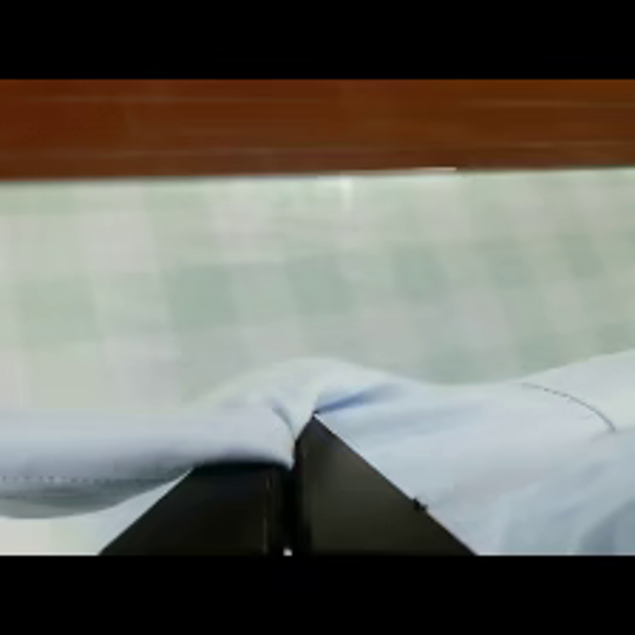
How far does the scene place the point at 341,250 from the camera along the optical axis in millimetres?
444

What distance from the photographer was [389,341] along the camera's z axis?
1.417ft

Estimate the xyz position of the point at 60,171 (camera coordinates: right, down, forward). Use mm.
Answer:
(-133, -89, 387)

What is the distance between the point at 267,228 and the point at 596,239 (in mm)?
282

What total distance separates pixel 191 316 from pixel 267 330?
46 mm

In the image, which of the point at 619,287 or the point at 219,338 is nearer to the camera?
the point at 219,338

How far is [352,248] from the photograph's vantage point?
0.448 metres

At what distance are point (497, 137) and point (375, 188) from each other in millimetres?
133

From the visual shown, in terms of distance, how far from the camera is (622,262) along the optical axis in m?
0.545

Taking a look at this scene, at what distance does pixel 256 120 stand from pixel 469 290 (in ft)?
0.608

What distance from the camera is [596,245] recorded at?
54.1 cm

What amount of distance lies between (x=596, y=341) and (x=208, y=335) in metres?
0.294

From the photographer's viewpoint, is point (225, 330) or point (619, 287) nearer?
point (225, 330)

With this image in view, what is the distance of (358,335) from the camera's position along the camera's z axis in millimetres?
424

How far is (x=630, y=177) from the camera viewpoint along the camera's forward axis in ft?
1.928

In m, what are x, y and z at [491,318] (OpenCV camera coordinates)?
(0.136, -0.007, 0.471)

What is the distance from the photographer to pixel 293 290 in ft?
1.374

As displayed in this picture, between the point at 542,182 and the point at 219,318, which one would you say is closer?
the point at 219,318

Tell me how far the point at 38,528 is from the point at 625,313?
44.0 cm

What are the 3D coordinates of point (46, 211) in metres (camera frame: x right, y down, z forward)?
(-0.137, -0.065, 0.376)

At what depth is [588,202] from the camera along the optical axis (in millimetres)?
555
